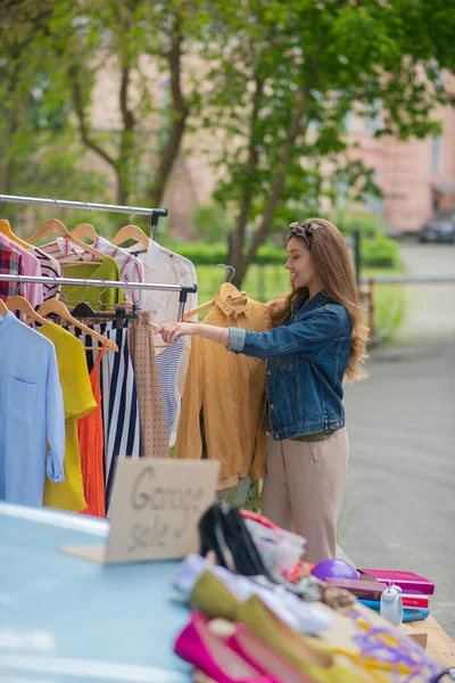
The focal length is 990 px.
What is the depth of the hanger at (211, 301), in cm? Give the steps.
Edge pixels: (227, 264), (189, 319)
Actual span: about 28.1 cm
Span in pixels = sqrt((227 - 189)^2 + (319 - 264)^2) = 67 px
Depth = focal length * actual span / span in pixels = 990 * 28.1 / 67 = 415.2 cm
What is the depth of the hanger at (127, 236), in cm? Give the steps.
Edge pixels: (113, 237), (149, 240)
Actual span: about 15.8 cm
Span in pixels = sqrt((149 - 113)^2 + (240 - 237)^2) = 36 px
Depth = focal length * actual span / span in pixels = 990 * 15.8 / 36 = 434.5 cm
